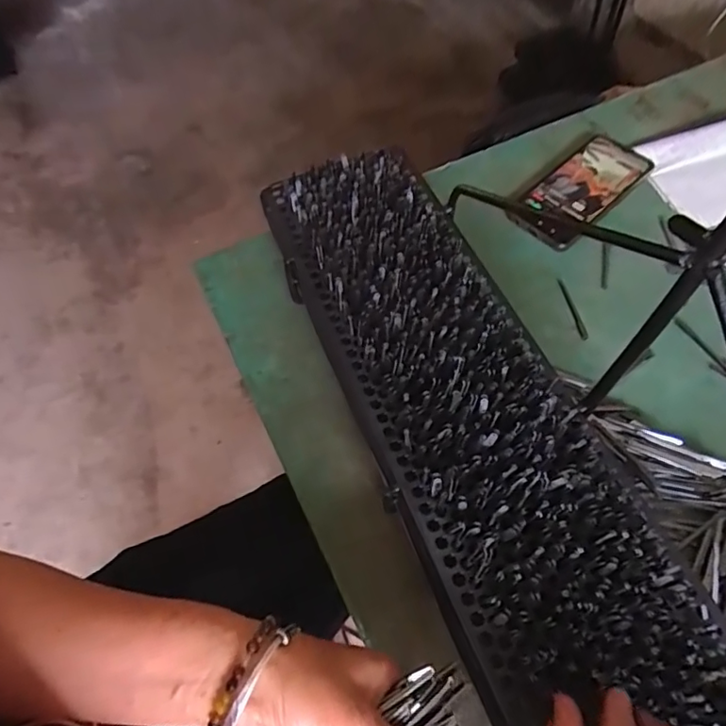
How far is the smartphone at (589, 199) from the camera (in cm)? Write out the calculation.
Edges: (528, 232), (624, 146)
Actual size parallel to the image plane ≈ 13.4 cm
Apparent size = √((624 − 528)² + (232 − 146)²) = 129 px
Focal length ≈ 540 px
Depth = focal length × actual size / apparent size = 540 × 13.4 / 129 = 56.1 cm
